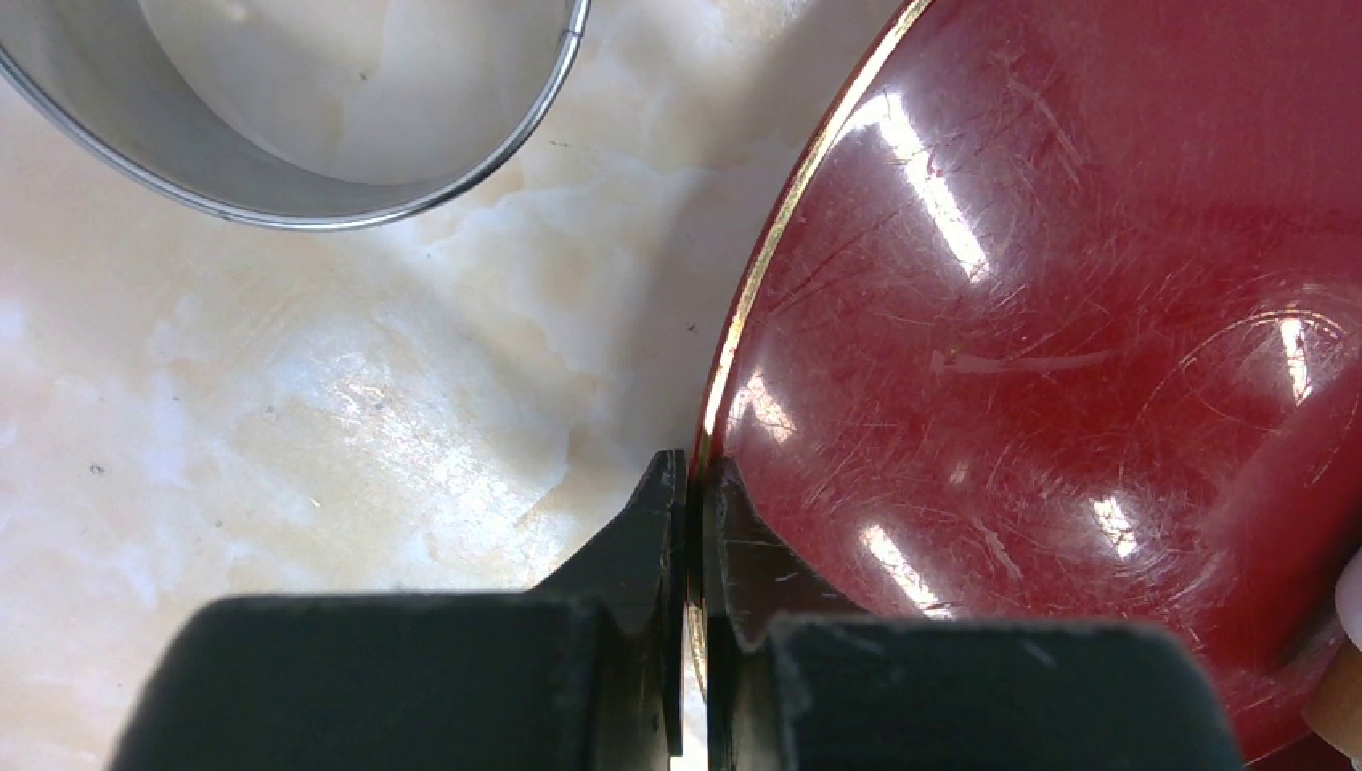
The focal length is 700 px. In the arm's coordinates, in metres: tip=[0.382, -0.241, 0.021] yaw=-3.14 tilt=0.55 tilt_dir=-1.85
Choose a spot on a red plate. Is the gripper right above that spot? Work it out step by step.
Red plate: at (1033, 418)
Going straight down, the gripper lands at: (689, 468)
Error right in the picture ≈ 0.082 m
Error up in the picture ≈ 0.007 m
Picture right, in the arm's axes = (cos(yaw), sin(yaw)) = (cos(-3.14), sin(-3.14)) = (-1.000, -0.002)
Picture up, in the arm's axes = (-sin(yaw), cos(yaw)) = (0.002, -1.000)
Move = error right × picture right + error up × picture up = 0.082 × (-1.000, -0.002) + 0.007 × (0.002, -1.000) = (-0.082, -0.007) m
New position = tip + move = (0.382, -0.241) + (-0.082, -0.007) = (0.300, -0.248) m
Distance to move = √((-0.082)² + (-0.007)²) = 0.082 m
Lined up (within 0.02 m)? 0.082 ≥ 0.02, so no
